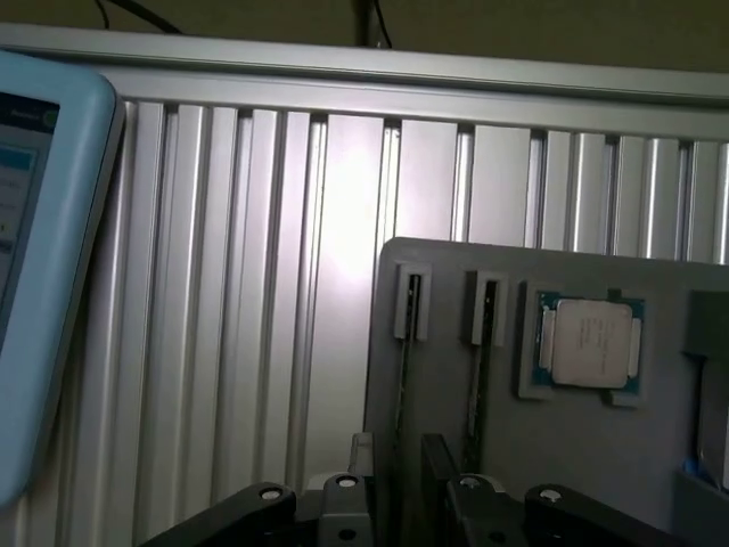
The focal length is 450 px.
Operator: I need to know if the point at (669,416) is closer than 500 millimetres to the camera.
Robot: Yes.
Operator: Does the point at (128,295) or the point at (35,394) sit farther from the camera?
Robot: point at (128,295)
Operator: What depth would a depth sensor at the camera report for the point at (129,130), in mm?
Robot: 241
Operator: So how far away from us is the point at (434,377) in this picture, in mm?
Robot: 231
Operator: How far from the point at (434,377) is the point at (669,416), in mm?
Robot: 124
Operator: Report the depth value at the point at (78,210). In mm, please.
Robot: 208
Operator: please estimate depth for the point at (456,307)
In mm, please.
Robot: 232
